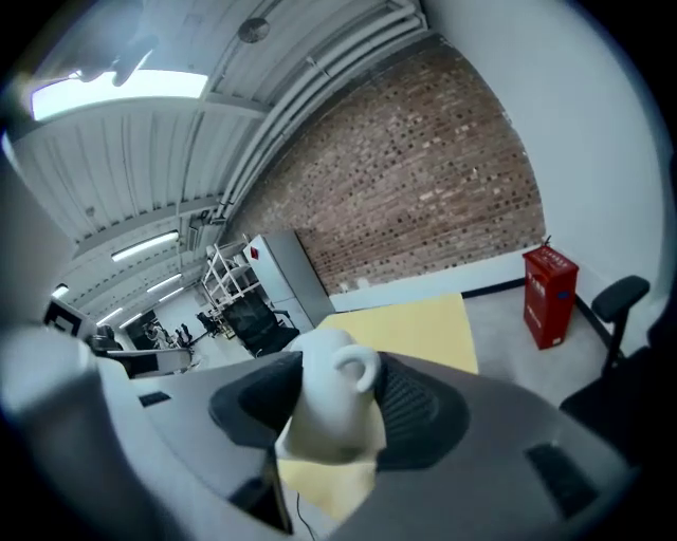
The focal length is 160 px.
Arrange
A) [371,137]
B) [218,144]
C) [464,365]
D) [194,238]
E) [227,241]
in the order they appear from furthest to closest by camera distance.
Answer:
[227,241] > [194,238] > [218,144] > [371,137] > [464,365]

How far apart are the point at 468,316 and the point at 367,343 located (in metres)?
1.227

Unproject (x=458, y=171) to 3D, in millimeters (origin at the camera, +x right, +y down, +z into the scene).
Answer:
(959, -819, 988)

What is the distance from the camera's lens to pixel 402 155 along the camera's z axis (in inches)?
45.22

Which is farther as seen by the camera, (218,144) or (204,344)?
(204,344)

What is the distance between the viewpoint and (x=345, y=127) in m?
1.240

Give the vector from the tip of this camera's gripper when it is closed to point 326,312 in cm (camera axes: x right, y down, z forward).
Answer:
(-17.9, 49.0, 202.8)

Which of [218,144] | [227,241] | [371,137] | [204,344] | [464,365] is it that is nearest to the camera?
[464,365]

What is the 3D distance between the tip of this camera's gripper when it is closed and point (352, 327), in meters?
0.495

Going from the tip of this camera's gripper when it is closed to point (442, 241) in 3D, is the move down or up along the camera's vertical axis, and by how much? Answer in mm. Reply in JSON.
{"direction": "up", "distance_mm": 335}

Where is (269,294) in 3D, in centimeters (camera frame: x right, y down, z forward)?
(-91.8, 28.2, 196.0)

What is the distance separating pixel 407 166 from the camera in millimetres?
1170

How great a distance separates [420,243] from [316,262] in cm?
131.0

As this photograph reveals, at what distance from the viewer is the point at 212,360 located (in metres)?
3.301

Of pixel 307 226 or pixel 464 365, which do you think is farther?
pixel 307 226

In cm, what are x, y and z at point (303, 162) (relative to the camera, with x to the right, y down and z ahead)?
(-42.8, -128.2, 160.9)

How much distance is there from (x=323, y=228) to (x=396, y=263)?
93.3 cm

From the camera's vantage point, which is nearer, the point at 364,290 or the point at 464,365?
the point at 464,365

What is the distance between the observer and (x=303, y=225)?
1993mm

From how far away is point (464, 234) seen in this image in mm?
1160

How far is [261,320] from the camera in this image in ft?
5.265

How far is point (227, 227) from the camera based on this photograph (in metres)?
3.016

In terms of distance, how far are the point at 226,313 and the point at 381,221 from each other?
185.3 cm

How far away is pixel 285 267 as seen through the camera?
1.772 metres

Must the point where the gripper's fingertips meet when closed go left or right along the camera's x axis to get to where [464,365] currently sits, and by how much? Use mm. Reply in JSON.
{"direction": "right", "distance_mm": 244}

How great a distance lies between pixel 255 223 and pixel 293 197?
3.408ft

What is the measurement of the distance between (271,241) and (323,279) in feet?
2.837
